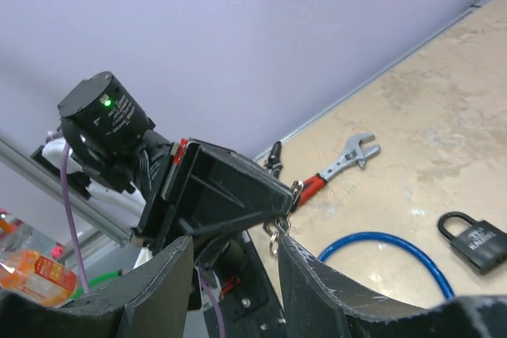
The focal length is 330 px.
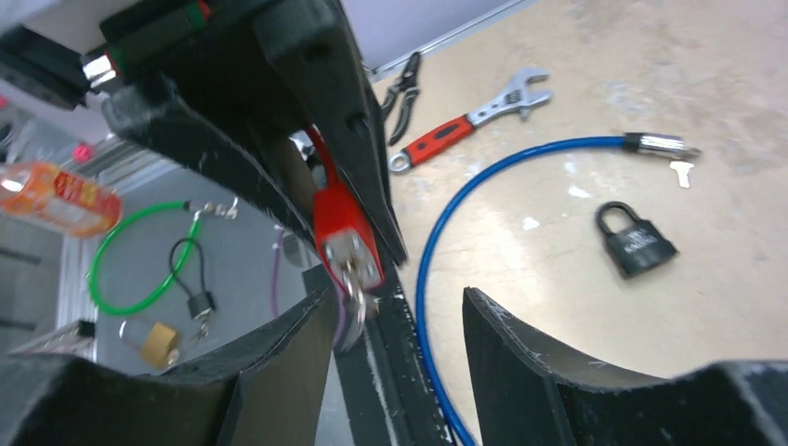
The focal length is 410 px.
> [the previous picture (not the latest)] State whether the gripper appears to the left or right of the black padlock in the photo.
left
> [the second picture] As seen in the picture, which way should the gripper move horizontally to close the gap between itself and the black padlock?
right
